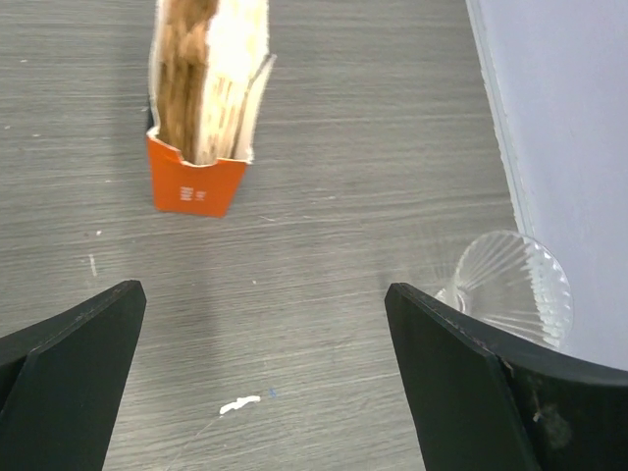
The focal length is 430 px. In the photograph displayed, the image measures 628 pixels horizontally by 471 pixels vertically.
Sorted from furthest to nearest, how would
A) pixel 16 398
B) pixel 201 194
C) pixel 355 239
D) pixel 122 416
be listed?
pixel 355 239, pixel 122 416, pixel 201 194, pixel 16 398

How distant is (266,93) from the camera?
1.223 feet

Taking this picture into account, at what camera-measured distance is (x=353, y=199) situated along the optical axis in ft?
1.235

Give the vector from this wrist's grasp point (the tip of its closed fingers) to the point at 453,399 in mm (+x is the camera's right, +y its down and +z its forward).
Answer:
(51, 18, -47)

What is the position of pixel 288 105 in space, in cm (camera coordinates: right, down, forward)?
(-2.3, -11.5, 37.7)

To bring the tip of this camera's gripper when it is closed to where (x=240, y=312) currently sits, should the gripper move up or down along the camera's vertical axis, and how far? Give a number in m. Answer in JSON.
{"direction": "down", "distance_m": 0.040}

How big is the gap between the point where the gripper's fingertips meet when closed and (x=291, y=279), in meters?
0.198

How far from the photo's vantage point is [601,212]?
1.343ft

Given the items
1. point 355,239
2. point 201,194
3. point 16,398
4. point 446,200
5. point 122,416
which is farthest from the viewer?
point 446,200

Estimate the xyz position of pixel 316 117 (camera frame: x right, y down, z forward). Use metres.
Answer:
(0.001, -0.106, 0.383)

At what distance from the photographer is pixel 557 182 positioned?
44.7 centimetres

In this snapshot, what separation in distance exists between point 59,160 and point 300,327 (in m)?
0.229

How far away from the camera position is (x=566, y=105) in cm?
43.0

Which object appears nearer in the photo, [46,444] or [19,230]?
[46,444]

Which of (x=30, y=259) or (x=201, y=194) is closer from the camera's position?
(x=201, y=194)

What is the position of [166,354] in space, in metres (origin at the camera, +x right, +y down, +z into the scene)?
(-0.110, 0.088, 0.304)

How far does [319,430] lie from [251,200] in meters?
0.189

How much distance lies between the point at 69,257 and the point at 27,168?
0.077 meters

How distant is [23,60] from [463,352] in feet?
1.252

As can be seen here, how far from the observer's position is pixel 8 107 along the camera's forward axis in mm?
305

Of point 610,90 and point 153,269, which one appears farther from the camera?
point 610,90

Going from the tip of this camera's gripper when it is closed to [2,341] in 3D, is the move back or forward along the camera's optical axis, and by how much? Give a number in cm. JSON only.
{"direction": "back", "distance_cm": 6.3}

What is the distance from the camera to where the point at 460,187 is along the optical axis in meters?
0.412

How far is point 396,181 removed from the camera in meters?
0.393

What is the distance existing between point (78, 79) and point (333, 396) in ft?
1.071

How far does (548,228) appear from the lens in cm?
46.2

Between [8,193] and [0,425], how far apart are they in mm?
292
